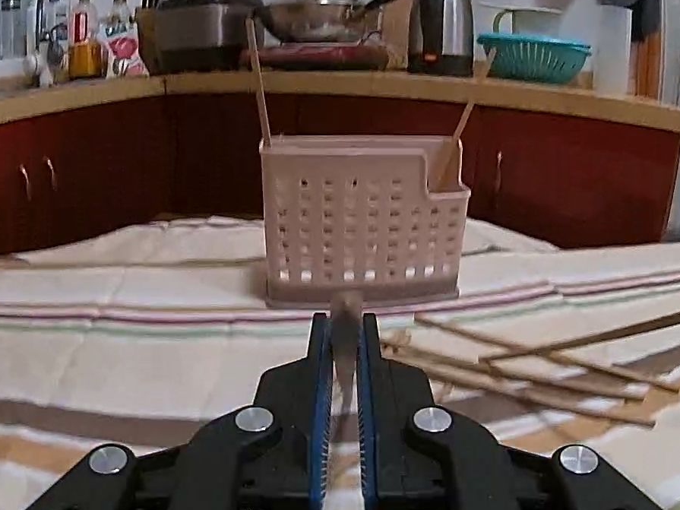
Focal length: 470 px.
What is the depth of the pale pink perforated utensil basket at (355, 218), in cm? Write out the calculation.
True size: about 17.7 cm
Edges: (264, 223), (465, 217)
Size in pixels = sqrt((465 - 264)^2 + (223 - 217)^2) = 201 px
Depth = focal length * true size / size in pixels = 470 * 17.7 / 201 = 41.4 cm
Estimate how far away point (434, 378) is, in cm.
32.2
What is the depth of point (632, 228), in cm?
73.2
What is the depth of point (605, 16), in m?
0.930
